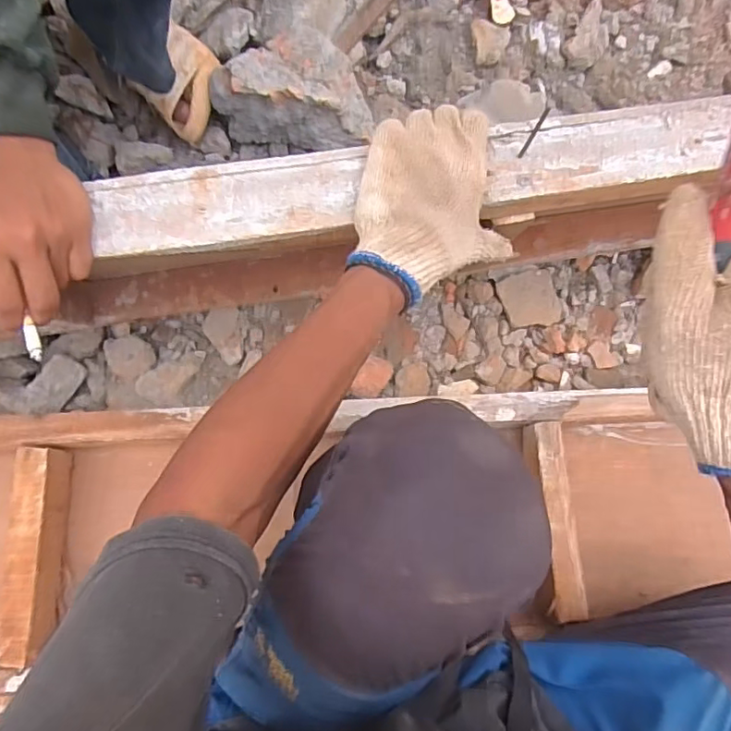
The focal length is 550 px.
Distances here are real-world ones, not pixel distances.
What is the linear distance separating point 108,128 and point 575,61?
0.700m

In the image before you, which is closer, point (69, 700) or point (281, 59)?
point (69, 700)

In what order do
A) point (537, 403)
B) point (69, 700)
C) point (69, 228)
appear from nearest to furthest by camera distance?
1. point (69, 700)
2. point (69, 228)
3. point (537, 403)

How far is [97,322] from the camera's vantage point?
2.251 ft

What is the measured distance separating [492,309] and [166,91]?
52.4cm

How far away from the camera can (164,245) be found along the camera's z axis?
43.1 centimetres

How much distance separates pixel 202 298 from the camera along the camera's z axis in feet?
2.314

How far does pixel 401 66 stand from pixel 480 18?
0.139 meters

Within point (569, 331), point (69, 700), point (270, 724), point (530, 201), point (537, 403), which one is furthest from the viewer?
point (569, 331)

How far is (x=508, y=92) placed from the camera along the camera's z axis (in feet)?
2.518

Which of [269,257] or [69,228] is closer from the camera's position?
[69,228]

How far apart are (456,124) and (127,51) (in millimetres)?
481

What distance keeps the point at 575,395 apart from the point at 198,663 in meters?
0.572

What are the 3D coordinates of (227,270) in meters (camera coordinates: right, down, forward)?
(-0.175, -0.121, 0.704)

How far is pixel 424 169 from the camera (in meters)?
0.410

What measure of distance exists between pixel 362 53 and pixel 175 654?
855 millimetres

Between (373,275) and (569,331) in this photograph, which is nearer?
(373,275)

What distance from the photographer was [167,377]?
0.726 metres

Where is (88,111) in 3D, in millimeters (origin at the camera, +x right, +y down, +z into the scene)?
(-408, -374, 815)

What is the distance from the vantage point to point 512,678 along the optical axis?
0.459 metres

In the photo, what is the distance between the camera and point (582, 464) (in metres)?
0.729

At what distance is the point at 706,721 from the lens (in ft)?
1.552

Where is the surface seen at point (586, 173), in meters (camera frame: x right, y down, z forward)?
(0.181, -0.158, 0.455)
